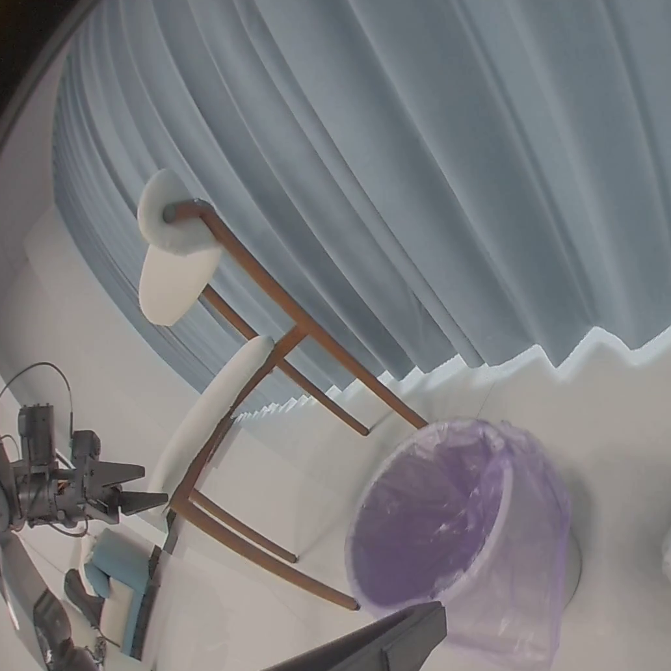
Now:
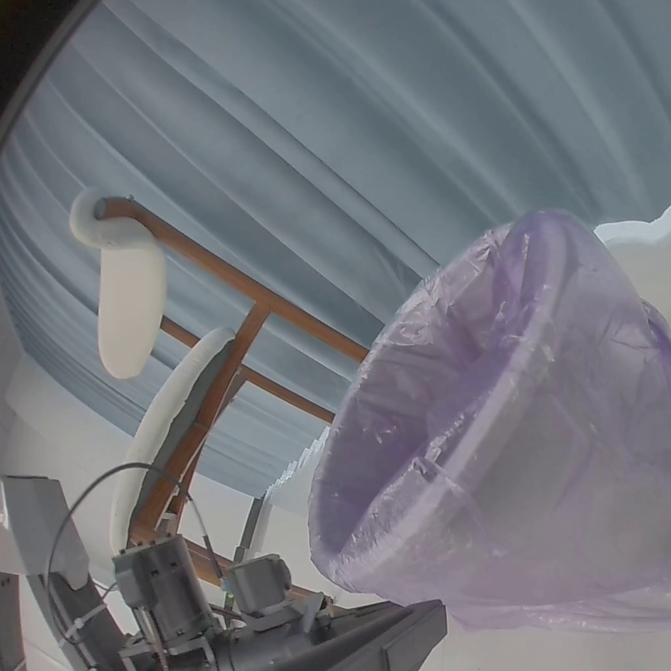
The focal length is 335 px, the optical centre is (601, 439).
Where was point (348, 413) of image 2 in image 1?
[371, 491]
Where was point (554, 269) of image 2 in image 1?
[497, 521]
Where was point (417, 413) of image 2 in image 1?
[414, 495]
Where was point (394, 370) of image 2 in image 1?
[406, 467]
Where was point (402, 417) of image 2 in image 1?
[404, 496]
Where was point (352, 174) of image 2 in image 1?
[401, 231]
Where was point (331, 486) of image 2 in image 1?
[358, 542]
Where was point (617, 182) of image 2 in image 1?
[614, 311]
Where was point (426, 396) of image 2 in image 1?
[423, 488]
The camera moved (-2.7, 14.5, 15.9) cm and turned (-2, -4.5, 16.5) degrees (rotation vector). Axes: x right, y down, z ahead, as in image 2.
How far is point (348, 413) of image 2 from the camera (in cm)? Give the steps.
In image 1: (371, 491)
Lens distortion: too large to triangulate
Depth ≈ 22.4 cm
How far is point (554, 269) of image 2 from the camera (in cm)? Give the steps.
In image 1: (497, 521)
Lens distortion: too large to triangulate
Depth ≈ 12.1 cm
